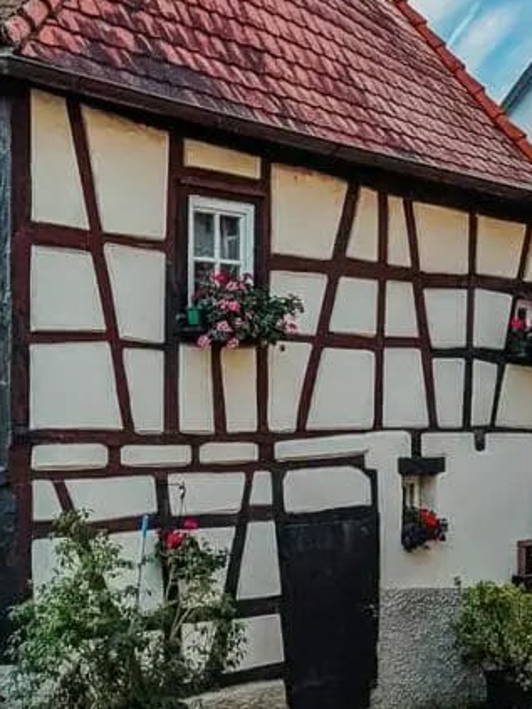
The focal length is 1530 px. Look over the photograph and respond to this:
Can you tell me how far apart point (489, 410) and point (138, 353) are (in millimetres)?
4396

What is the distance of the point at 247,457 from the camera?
11234 mm

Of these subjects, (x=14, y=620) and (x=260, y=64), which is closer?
(x=14, y=620)

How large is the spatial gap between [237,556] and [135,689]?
2.02 meters

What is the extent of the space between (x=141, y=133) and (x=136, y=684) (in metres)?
3.62

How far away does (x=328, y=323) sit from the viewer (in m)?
11.9

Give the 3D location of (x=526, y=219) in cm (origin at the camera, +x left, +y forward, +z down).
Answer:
(-244, 1419, -127)

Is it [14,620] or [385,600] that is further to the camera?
[385,600]

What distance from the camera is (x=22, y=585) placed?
9594 millimetres

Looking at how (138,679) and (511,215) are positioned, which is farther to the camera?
(511,215)

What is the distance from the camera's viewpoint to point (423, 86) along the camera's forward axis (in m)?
14.5

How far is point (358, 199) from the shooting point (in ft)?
40.1

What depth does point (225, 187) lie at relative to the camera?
1100 cm

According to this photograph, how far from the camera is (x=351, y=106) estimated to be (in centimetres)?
1245

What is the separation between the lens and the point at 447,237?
1315cm

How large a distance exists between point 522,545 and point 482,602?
43.3 inches

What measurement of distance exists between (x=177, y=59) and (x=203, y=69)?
0.93 feet

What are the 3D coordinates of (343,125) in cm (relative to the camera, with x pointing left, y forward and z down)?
(-61, 1195, -181)

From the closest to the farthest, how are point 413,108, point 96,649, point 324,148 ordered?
point 96,649, point 324,148, point 413,108

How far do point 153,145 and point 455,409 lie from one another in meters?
4.16

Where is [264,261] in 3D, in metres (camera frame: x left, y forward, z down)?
(0.01, 11.29, -0.69)

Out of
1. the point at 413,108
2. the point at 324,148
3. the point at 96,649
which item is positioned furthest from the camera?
the point at 413,108

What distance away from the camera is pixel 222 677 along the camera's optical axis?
10.9 meters
